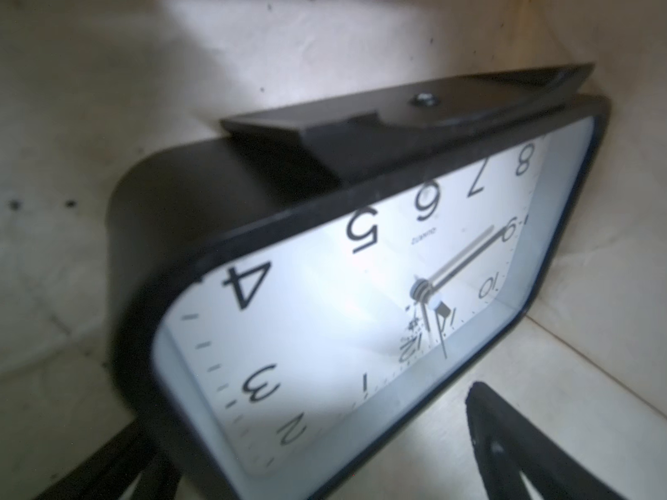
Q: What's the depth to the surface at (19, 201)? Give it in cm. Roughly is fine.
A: 7cm
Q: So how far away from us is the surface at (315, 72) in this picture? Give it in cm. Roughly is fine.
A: 8cm
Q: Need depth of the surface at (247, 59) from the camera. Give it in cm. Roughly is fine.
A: 7cm
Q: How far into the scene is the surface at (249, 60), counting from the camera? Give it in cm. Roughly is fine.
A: 7cm
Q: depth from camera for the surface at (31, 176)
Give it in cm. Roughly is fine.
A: 7cm
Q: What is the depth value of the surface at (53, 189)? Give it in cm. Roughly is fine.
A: 7cm
